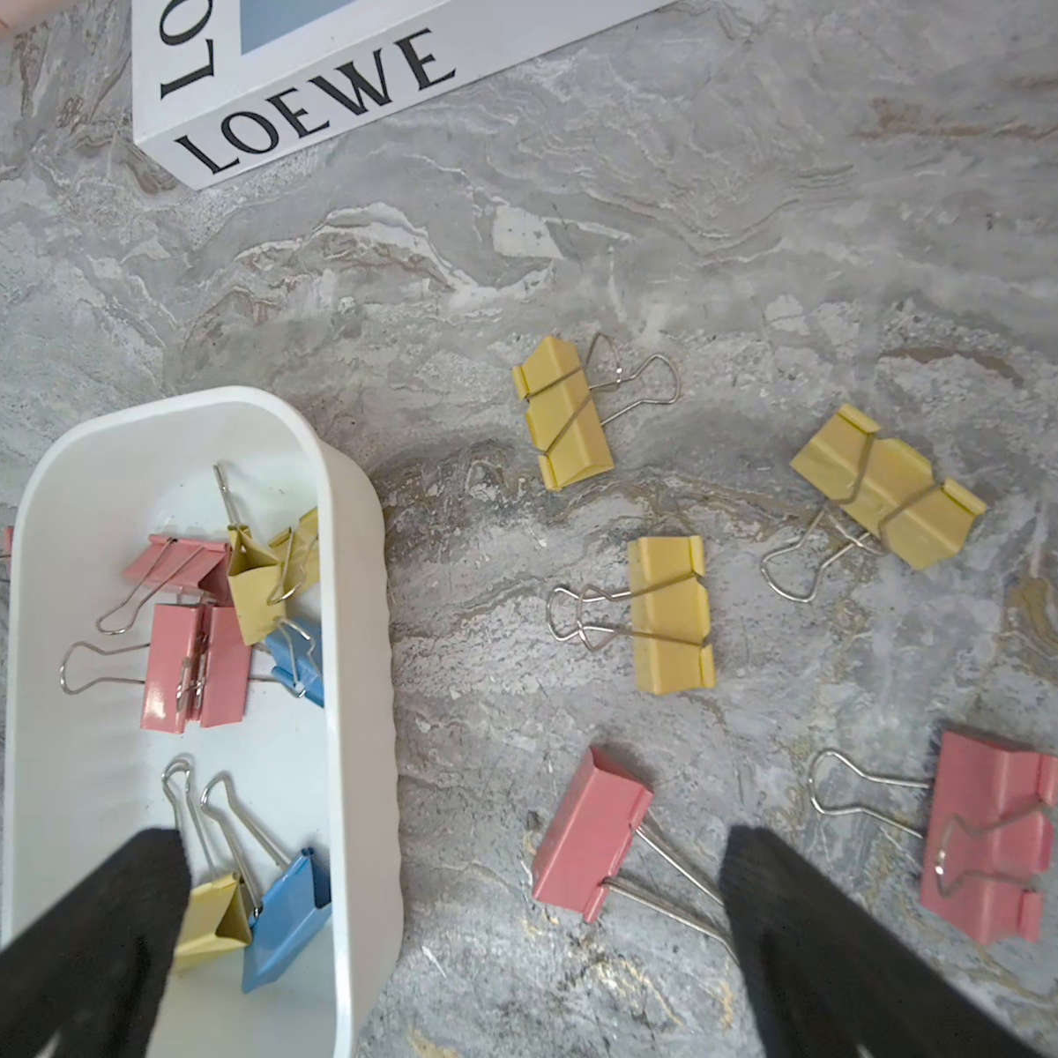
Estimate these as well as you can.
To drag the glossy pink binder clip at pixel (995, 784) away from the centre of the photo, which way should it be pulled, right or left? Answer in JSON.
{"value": "right"}
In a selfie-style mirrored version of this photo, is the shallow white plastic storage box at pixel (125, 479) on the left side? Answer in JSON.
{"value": "no"}
